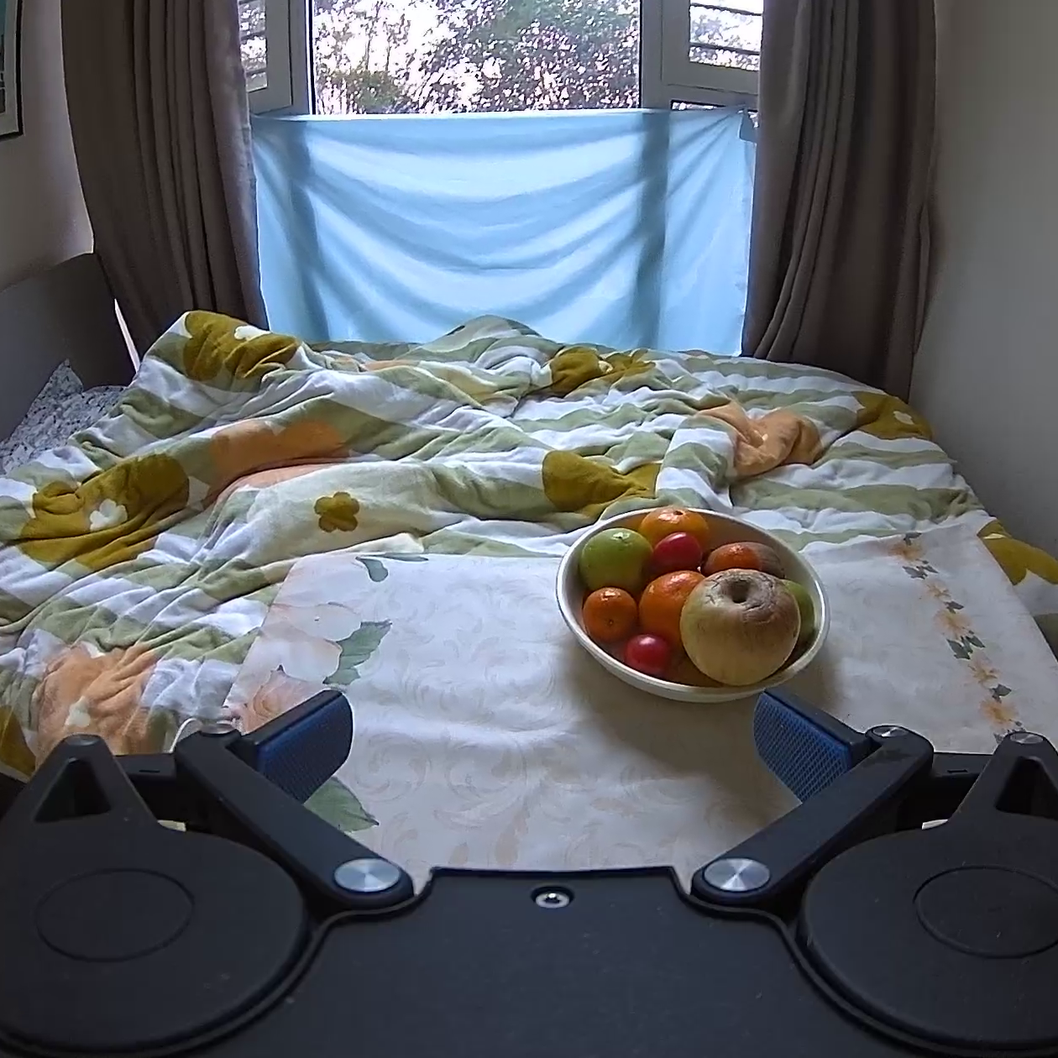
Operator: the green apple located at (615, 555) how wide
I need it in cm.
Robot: 4.8 cm
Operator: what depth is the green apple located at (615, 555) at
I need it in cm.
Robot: 43.4 cm
